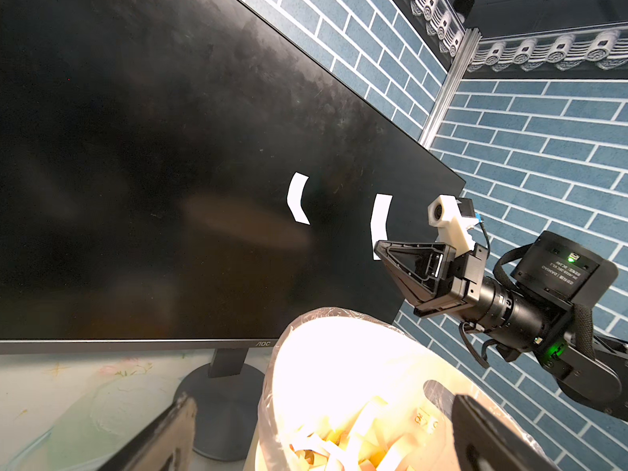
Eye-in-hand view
<question>I want to know the distance between the gripper fingertips and the black monitor. [centimetres] Round it. Answer in JSON.</question>
<answer>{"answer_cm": 26}</answer>
